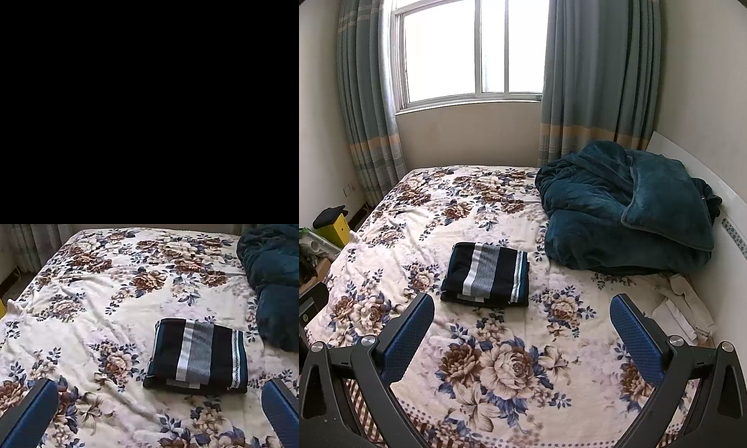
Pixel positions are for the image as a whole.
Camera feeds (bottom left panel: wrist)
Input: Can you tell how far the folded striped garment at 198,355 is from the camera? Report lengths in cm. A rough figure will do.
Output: Roughly 96 cm from the viewpoint.
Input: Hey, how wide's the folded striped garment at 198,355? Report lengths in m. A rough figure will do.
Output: Maybe 0.39 m.
